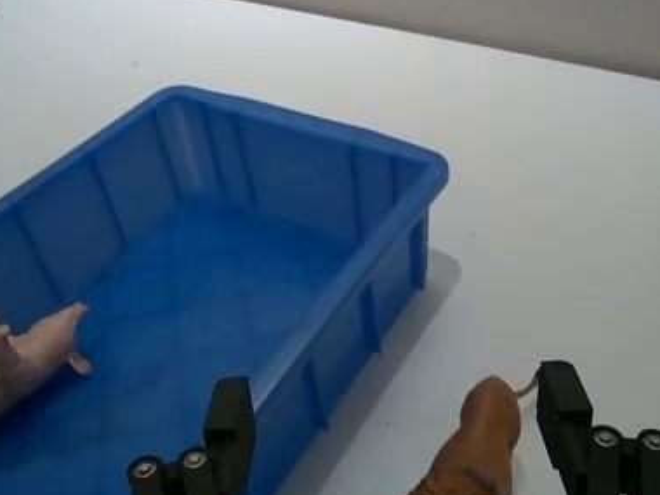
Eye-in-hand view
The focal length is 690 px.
Operator: Depth to the box seen at (294,129), please. Give it in metres. Just the number.
Robot: 0.354
Operator: Please tell me the depth of the lion seen at (475,464) as seen from the camera. Give it in metres. Just the number.
Robot: 0.228
Operator: Estimate the distance that separates point (650,46) and the box seen at (294,129). Give it in metres. Just the number.
Robot: 0.294
